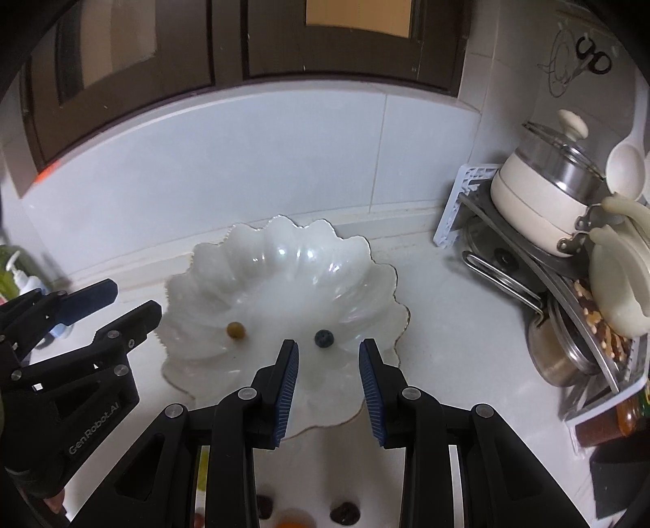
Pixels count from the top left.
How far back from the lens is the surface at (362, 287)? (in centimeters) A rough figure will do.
Around 31 cm.
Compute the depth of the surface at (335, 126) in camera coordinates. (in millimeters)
The camera is 278 mm from the surface at (335, 126).
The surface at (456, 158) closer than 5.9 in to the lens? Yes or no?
No
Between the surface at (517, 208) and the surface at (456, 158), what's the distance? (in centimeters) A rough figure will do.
They're about 16 cm apart.
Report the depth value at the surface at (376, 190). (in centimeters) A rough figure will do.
Approximately 37 cm.
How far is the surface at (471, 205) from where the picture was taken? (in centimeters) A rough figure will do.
31 cm or so.
